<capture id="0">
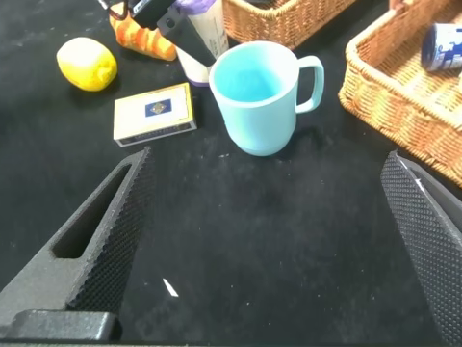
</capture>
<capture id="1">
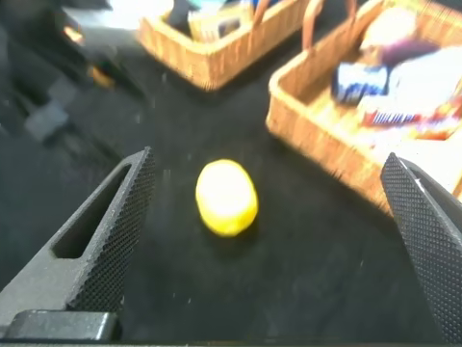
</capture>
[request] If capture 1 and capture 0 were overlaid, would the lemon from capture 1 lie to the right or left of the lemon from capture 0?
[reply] right
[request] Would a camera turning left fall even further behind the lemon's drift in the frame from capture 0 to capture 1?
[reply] yes
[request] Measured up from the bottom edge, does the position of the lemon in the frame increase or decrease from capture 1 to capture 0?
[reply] increase
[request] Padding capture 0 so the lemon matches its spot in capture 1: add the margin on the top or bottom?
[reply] top
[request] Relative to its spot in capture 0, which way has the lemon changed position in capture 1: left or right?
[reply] right
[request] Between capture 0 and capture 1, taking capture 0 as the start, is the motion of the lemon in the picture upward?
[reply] no
